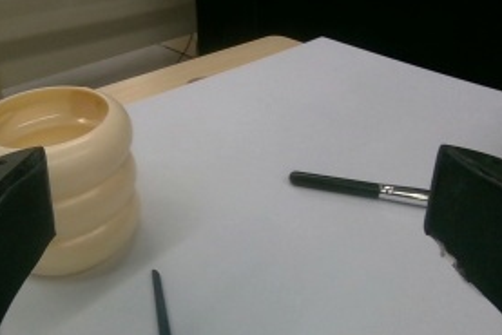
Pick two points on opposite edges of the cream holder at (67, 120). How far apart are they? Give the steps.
True span ~ 12.9 cm
Edges: (15, 95), (120, 251)
Apparent span = sqrt((120 - 15)**2 + (251 - 95)**2) = 188 px
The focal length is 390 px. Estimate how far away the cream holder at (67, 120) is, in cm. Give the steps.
Distance = focal length * true span / apparent span = 390 * 12.9 / 188 = 26.8 cm
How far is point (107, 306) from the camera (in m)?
0.243
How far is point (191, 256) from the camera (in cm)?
27.6
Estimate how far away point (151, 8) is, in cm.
178.8
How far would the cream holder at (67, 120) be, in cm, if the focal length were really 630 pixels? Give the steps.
Distance = focal length * true span / apparent span = 630 * 12.9 / 188 = 43.2 cm
